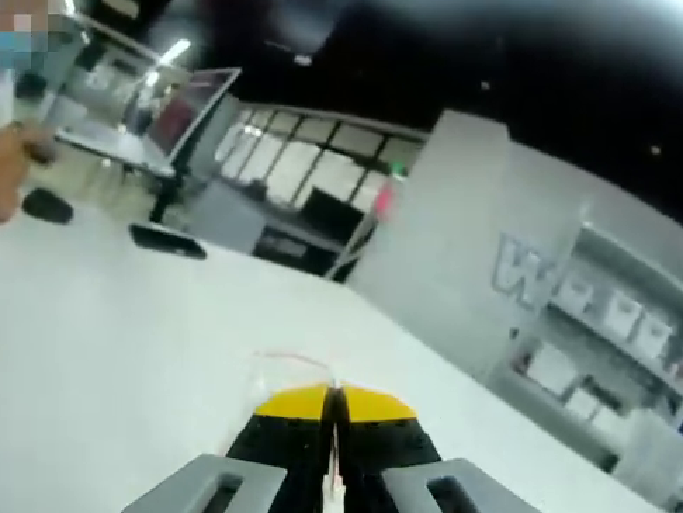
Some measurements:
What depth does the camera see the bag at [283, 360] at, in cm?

about 40.4 centimetres

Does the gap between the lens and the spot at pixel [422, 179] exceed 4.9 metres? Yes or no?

no

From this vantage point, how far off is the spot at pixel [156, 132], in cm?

about 58.4 centimetres

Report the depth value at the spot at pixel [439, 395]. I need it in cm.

about 58.9 centimetres

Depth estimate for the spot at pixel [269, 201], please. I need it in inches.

about 112.5 inches

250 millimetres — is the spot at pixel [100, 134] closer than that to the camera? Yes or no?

no

